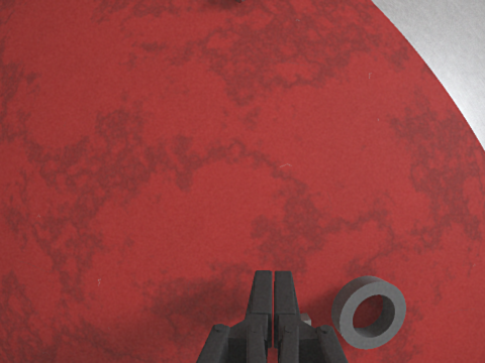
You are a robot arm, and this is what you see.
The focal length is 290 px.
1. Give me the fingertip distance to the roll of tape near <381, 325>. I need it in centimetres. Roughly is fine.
About 9 centimeters from the roll of tape near <381, 325>.
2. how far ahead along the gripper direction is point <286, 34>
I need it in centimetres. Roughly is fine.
Approx. 7 centimeters.
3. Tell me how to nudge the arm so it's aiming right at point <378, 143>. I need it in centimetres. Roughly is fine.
Move the gripper 8 centimeters right and 8 centimeters up.
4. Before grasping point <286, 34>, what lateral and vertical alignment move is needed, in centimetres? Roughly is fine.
I'd say 1 centimeter right and 17 centimeters up.
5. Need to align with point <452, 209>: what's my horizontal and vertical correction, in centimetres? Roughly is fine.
Roughly 14 centimeters right and 3 centimeters up.
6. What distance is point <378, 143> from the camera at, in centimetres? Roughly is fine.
About 20 centimeters.
